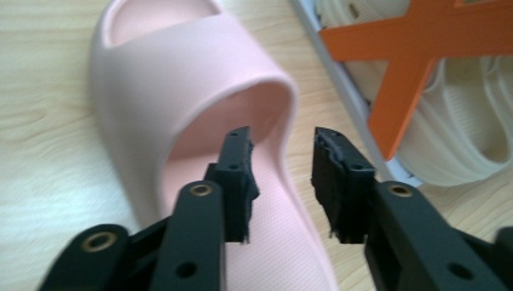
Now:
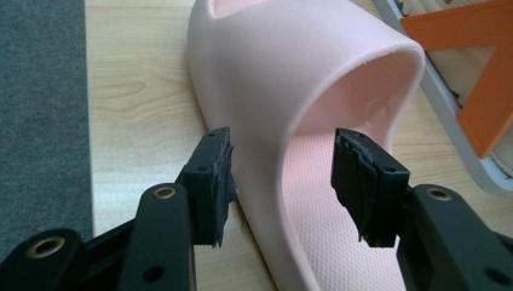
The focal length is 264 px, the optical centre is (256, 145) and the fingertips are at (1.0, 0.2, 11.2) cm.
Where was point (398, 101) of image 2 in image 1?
[285, 118]
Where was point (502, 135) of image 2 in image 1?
[400, 139]
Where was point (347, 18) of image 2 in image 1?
[225, 49]
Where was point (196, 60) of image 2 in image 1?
[94, 86]
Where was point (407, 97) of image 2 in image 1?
[290, 116]
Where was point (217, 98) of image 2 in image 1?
[111, 126]
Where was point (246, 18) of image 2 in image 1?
[136, 47]
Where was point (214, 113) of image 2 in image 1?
[109, 138]
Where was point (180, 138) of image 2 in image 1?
[83, 165]
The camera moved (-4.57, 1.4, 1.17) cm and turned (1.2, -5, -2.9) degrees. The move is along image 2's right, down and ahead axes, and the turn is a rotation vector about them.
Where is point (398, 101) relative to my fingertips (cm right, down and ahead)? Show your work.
In image 1: (285, 118)
Lens distortion: small
With the camera's turn undone = (285, 118) rotated by (-1.2, 5, 2.9) degrees = (310, 125)
Parallax in x = 310 - 398 = -88 px
Pixels from centre = 310 - 256 = 54 px
Depth = (focal length * move right - pixels from centre * move ahead) / parallax = (264 * (-4.57) - 54 * 1.17) / (-88) = (-1206.48 - 63.18) / (-88) = -1269.66 / (-88) = 14.4 cm
Right of the camera = (x - centre x) * depth / focal length = (398 - 256) * 14.4 / 264 = 7.7 cm
Down from the camera = (y - centre y) * depth / focal length = (101 - 145) * 14.4 / 264 = -2.4 cm
Offset = (right, down, depth) - fingertips = (7.7, -2.4, 14.4) - (1.0, 0.2, 11.2) = (6.7, -2.6, 3.2) cm
Would the fingertips close on that exact spot? no
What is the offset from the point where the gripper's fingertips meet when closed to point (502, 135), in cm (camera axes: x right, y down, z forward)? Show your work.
In image 1: (400, 139)
Lens distortion: small
With the camera's turn undone = (400, 139) rotated by (-1.2, 5, 2.9) degrees = (431, 153)
Parallax in x = 431 - 502 = -71 px
Pixels from centre = 431 - 256 = 175 px
Depth = (focal length * move right - pixels from centre * move ahead) / parallax = (264 * (-4.57) - 175 * 1.17) / (-71) = (-1206.48 - 204.75) / (-71) = -1411.23 / (-71) = 19.9 cm
Right of the camera ≈ 18.8 cm
Down from the camera ≈ -0.8 cm
Offset = (right, down, depth) - fingertips = (18.8, -0.8, 19.9) - (1.0, 0.2, 11.2) = (17.8, -1.0, 8.7) cm
Would the fingertips close on that exact spot? no
